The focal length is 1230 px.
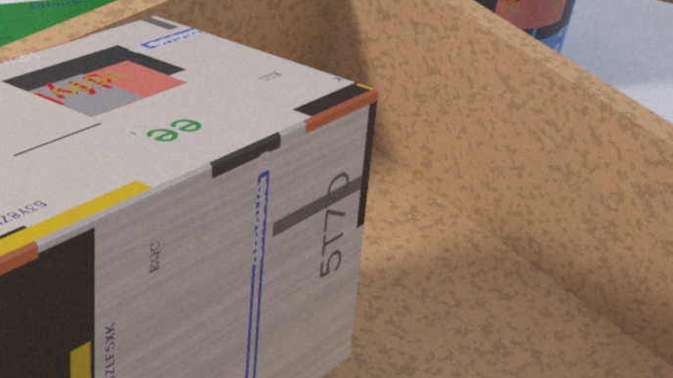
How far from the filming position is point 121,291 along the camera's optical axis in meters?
0.232

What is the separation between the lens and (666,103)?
482 mm

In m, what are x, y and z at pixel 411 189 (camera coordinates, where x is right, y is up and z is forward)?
(0.026, 0.000, 0.422)

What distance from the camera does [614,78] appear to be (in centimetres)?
49.0

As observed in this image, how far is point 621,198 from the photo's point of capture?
36.1 centimetres

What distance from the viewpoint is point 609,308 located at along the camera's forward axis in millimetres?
384

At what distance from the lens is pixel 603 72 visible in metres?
0.492

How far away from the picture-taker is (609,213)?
0.367 meters

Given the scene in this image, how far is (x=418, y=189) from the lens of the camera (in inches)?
16.62

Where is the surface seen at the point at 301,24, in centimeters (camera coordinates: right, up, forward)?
(-1.2, 5.6, 41.8)

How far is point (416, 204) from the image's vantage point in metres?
0.417

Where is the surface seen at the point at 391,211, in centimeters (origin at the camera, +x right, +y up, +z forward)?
(1.8, -0.8, 41.3)

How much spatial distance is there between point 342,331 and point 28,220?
115 millimetres
